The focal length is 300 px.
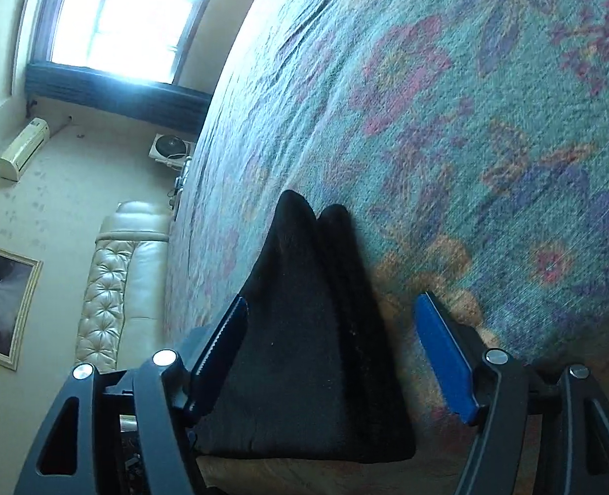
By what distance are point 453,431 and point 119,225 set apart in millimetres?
2234

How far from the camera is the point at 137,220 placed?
1.92 meters

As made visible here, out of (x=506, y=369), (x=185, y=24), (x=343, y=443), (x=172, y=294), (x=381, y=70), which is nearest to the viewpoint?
(x=506, y=369)

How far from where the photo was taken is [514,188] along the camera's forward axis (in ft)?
0.28

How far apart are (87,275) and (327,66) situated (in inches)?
89.02

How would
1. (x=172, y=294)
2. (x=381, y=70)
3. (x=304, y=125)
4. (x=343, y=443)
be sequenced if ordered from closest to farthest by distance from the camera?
(x=343, y=443) < (x=381, y=70) < (x=304, y=125) < (x=172, y=294)

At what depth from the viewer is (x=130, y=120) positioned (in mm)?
2682

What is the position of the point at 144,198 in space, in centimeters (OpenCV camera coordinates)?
(-144.0, -40.0, 242.8)

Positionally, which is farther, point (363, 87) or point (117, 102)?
point (117, 102)

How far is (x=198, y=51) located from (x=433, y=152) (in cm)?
321.1

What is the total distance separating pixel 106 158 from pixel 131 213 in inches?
44.02

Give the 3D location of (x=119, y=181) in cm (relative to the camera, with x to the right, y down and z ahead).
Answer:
(-174.3, -56.5, 241.7)

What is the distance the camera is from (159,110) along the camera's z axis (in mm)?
2638

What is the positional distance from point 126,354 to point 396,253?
1682mm

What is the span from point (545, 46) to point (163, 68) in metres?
3.48

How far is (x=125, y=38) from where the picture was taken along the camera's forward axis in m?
2.19

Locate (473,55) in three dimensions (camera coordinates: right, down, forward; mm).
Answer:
(75, -85, 100)

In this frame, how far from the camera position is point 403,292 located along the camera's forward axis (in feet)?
0.43

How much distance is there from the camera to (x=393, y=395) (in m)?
0.12

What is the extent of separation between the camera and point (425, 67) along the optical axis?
0.420ft

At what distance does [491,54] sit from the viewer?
0.300 ft

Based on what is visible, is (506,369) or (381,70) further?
(381,70)

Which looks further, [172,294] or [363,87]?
[172,294]
